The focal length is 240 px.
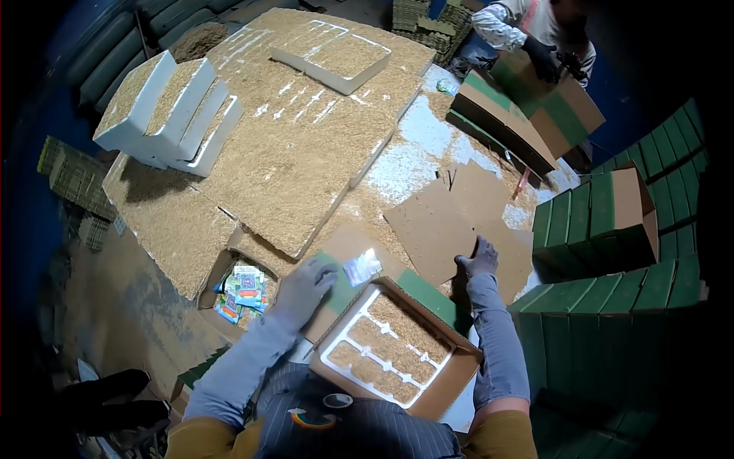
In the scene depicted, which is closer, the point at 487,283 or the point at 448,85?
the point at 487,283

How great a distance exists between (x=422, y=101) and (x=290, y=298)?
2.516ft

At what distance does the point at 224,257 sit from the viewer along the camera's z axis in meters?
0.458

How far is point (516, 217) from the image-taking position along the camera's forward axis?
2.178 feet

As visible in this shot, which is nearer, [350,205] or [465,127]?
[350,205]

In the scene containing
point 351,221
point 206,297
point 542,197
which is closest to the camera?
point 206,297

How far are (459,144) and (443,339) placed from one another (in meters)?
0.606

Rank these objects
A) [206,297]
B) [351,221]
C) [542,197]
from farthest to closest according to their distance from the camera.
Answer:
1. [542,197]
2. [351,221]
3. [206,297]

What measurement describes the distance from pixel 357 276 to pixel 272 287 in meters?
0.201

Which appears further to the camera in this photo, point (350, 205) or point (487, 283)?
point (350, 205)

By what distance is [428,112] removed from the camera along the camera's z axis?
28.72 inches

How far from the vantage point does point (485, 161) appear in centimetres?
70.0

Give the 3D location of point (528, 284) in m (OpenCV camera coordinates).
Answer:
(0.573, 0.196, 0.610)

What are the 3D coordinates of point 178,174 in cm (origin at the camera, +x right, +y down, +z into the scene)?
(-53.1, -15.4, 53.8)

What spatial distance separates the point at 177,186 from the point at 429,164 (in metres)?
0.763

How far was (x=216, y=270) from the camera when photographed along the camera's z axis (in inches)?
17.63

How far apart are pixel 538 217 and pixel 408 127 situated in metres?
0.545

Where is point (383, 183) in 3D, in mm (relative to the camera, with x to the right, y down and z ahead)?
(75, -119, 652)

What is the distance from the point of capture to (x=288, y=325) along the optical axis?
32.9 cm

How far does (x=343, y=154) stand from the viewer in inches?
22.82

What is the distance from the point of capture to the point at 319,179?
1.841 feet

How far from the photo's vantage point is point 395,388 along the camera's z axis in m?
0.388

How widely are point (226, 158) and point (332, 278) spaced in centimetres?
44.4
